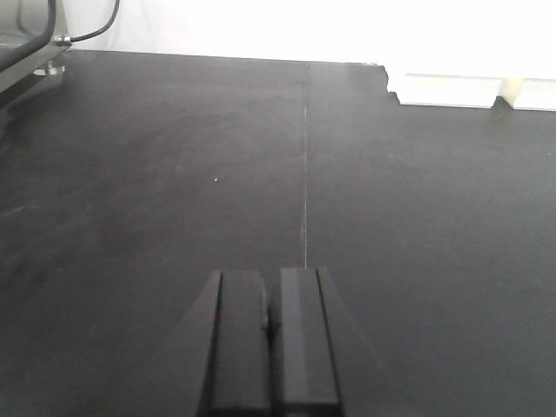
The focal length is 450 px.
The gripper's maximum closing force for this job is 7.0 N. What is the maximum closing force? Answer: 7.0 N
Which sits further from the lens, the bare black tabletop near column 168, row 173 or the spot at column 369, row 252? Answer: The bare black tabletop near column 168, row 173 is the farther one.
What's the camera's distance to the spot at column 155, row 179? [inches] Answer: 17.7 inches.
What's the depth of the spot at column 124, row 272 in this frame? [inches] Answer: The depth is 13.3 inches.
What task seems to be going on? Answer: None clear; gripper over bare surface
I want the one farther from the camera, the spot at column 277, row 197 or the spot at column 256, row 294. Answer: Probably the spot at column 277, row 197.
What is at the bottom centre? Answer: Dark gripper fingers
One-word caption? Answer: Tabletop
